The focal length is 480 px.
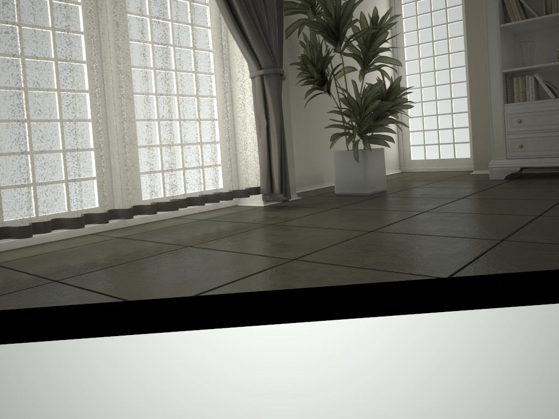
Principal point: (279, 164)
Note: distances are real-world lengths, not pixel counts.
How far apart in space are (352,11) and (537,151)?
6.42 ft

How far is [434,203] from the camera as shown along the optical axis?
3.02 m

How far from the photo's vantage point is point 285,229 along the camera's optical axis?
248cm

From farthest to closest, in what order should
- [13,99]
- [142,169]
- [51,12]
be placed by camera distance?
[142,169], [51,12], [13,99]

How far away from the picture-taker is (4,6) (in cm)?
215

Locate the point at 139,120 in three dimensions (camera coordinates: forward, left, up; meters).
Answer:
(2.71, 0.79, 0.25)

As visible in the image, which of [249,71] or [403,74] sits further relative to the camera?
[403,74]

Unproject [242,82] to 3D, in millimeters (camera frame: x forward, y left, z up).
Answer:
(3268, 254, 552)

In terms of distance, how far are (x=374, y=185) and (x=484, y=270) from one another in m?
2.37

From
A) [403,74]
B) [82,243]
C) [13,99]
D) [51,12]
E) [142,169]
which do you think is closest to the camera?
[13,99]

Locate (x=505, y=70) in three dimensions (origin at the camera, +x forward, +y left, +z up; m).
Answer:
(4.15, -1.95, 0.80)

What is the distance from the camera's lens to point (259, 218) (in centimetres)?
293

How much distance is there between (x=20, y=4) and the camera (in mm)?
2261

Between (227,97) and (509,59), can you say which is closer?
(227,97)

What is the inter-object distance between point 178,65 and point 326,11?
1.26m

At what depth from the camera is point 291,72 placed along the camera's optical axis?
4335mm

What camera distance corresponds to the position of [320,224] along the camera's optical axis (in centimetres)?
256

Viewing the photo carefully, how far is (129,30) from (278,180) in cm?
128

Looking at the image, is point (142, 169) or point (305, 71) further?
point (305, 71)

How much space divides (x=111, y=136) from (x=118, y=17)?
0.66m

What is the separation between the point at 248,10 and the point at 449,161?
3401mm

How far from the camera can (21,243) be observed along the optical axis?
2486 millimetres

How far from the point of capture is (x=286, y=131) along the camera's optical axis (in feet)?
12.4
